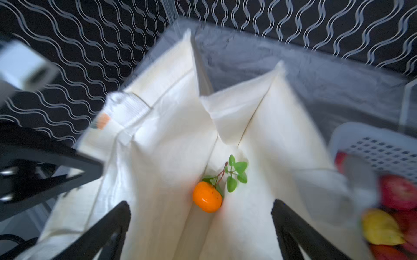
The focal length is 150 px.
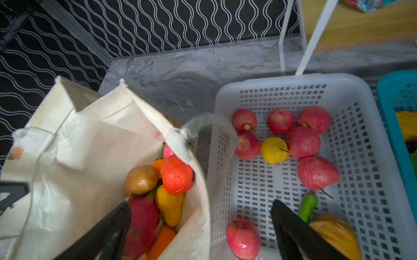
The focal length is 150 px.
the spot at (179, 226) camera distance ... 0.322 m.
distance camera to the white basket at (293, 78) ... 0.291 m.
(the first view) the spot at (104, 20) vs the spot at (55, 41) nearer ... The spot at (55, 41).
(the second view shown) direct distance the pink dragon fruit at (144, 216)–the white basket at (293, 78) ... 0.385 m.
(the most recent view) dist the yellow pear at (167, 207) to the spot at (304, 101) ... 0.366 m.
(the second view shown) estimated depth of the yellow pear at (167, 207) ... 0.306 m.
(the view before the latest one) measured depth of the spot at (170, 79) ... 0.165 m.
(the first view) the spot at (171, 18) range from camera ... 0.645 m.
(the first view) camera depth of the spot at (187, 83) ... 0.170 m.
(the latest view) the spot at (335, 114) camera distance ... 0.299 m.
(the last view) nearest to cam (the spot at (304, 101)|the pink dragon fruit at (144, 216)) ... The pink dragon fruit at (144, 216).
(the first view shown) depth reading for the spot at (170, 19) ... 0.648 m.
